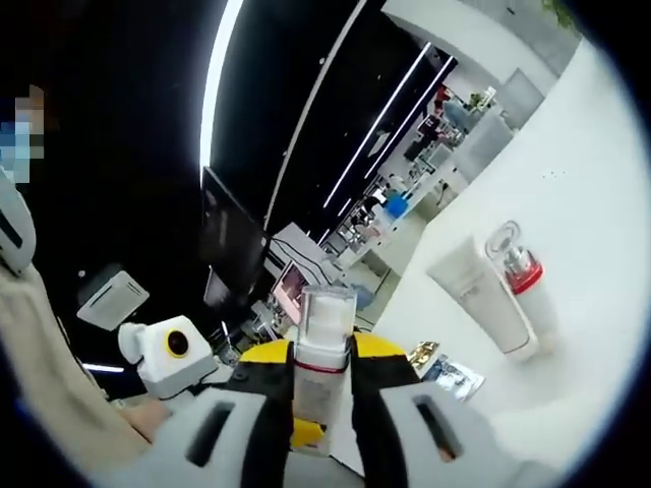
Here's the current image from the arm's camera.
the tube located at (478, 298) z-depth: 0.16 metres
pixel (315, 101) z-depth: 2.52 metres
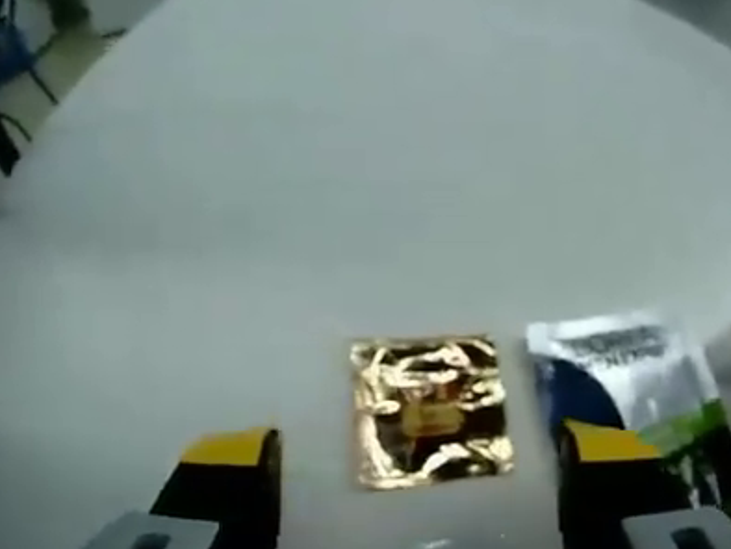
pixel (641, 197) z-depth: 0.23 metres
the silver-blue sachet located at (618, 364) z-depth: 0.16 metres
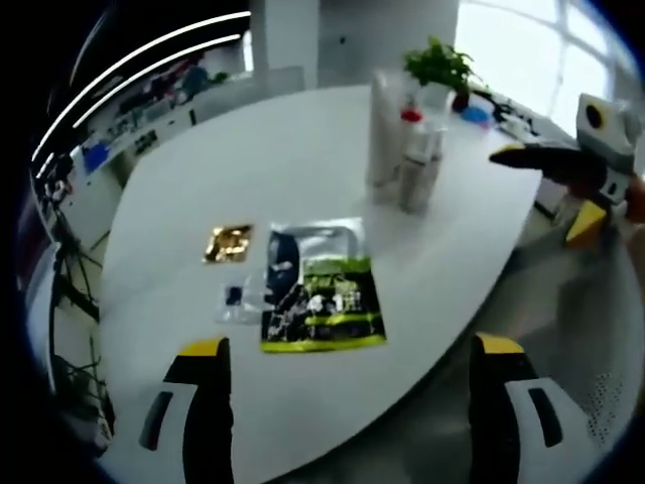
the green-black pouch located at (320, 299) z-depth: 0.21 metres
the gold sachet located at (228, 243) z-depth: 0.25 metres
